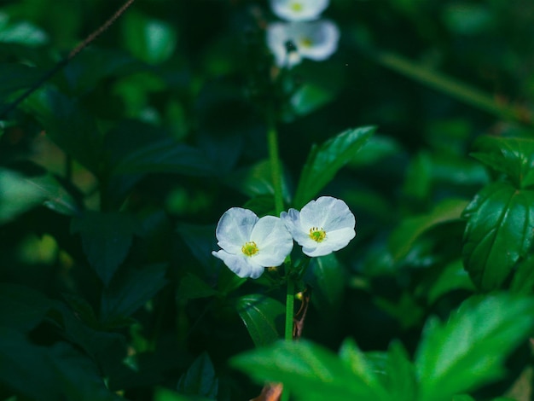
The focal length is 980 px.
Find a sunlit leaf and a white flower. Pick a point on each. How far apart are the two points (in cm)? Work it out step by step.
Sunlit leaf: at (328, 162), depth ≈ 40.7 cm
White flower: at (251, 241), depth ≈ 36.2 cm
Gap in the image plane ≈ 4.4 cm
Depth gap = 40.7 − 36.2 = 4.5 cm
Total distance = √(gap in the image plane² + depth gap²) = √(4.4² + 4.5²) = 6.3 cm
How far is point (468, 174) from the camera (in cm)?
53.6
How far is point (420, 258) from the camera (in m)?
0.45
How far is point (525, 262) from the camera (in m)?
0.39
